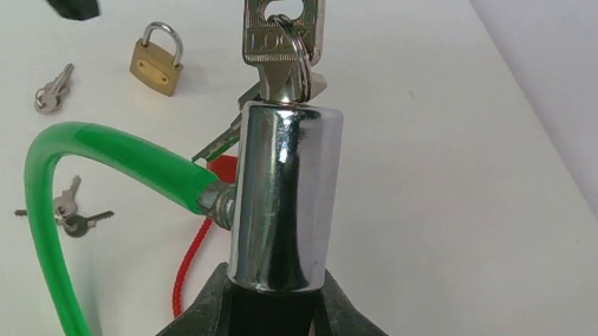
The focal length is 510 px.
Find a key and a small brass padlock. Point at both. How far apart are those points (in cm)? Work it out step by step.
Key: pixel (49, 95), depth ~ 34.9 cm
Small brass padlock: pixel (156, 68), depth ~ 37.4 cm
Gap in the image plane ~ 7.3 cm
Depth gap = 37.4 - 34.9 = 2.5 cm
Straight-line distance = sqrt(gap in the image plane**2 + depth gap**2) = sqrt(7.3**2 + 2.5**2) = 7.7 cm
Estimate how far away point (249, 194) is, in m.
0.107
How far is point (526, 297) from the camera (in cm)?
45.6
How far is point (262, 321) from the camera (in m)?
0.111
